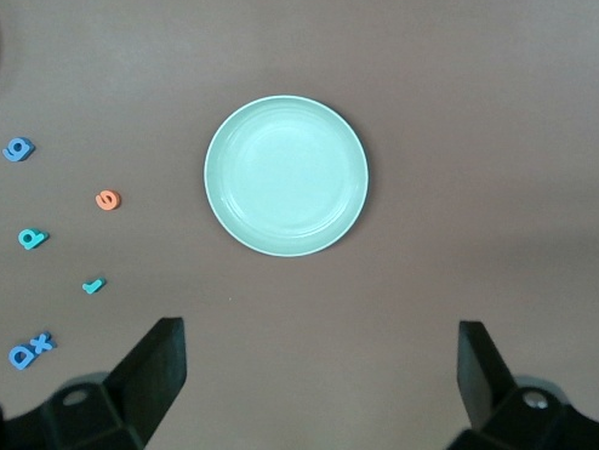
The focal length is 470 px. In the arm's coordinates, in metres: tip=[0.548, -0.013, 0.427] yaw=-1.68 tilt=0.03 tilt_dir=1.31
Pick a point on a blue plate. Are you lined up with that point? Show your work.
Blue plate: at (285, 170)
Where the gripper would land: (356, 172)
Offset right in the image ≈ -0.089 m
Offset up in the image ≈ 0.002 m
Image right, in the arm's axes = (cos(yaw), sin(yaw)) = (cos(-1.68), sin(-1.68)) = (-0.109, -0.994)
Image up, in the arm's axes = (-sin(yaw), cos(yaw)) = (0.994, -0.109)
Move = offset right × image right + offset up × image up = -0.089 × (-0.109, -0.994) + 0.002 × (0.994, -0.109) = (0.012, 0.088) m
Goal = tip + move = (0.548, -0.013) + (0.012, 0.088) = (0.560, 0.075) m
Distance to move = √(0.012² + 0.088²) = 0.089 m
Lined up (within 0.02 m)? 0.089 ≥ 0.02, so no
